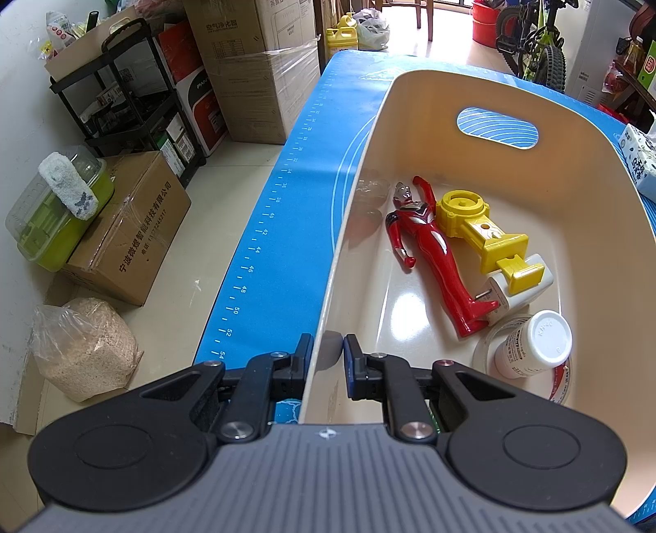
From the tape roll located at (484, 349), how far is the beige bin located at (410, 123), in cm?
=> 19.2 centimeters
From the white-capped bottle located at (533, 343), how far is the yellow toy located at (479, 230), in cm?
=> 9.6 centimeters
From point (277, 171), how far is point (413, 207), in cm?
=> 15.2 centimeters
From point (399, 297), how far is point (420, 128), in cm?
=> 14.9 centimeters
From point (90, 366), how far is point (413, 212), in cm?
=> 75.5 centimeters
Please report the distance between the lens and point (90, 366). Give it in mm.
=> 538 millimeters
